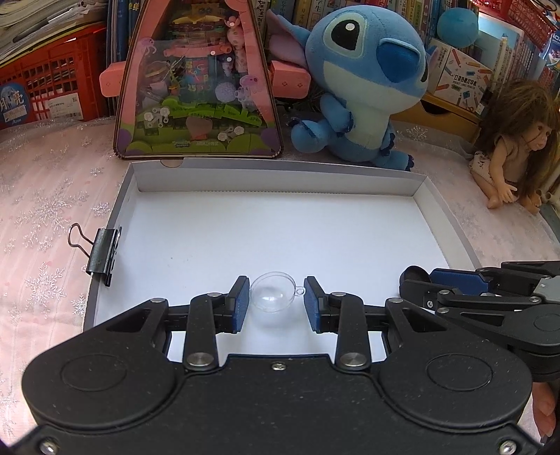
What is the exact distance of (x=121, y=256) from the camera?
0.542 feet

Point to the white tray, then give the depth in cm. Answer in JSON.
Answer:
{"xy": [280, 182], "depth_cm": 23.1}

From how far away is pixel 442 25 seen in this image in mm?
260

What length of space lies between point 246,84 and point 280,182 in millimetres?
97

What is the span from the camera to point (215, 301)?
0.102m

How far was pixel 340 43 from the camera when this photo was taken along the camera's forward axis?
0.197m

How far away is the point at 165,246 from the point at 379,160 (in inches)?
9.51

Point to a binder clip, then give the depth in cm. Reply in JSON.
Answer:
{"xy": [102, 252], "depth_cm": 13.3}

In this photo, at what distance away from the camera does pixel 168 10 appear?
0.146m

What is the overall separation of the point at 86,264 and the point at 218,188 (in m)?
0.129

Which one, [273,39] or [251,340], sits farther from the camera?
[273,39]

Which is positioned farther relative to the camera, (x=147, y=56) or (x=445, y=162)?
(x=445, y=162)

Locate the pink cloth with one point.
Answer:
(46, 196)

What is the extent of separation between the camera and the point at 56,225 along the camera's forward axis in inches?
6.63

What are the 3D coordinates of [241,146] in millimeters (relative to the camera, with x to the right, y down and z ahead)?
(-38, -76, 260)

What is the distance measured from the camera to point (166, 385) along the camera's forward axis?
47 millimetres

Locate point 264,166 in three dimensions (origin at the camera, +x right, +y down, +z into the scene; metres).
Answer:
(-0.012, -0.047, 0.220)

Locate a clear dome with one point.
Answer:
[274,292]

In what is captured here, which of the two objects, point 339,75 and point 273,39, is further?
point 273,39

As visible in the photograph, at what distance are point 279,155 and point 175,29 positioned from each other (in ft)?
0.549

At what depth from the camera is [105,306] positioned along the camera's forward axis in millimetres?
131
